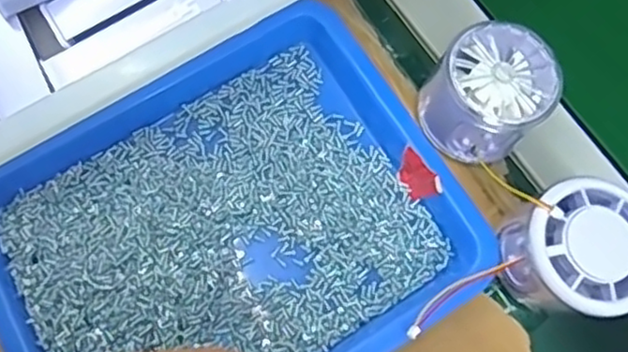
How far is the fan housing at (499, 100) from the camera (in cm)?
34.4
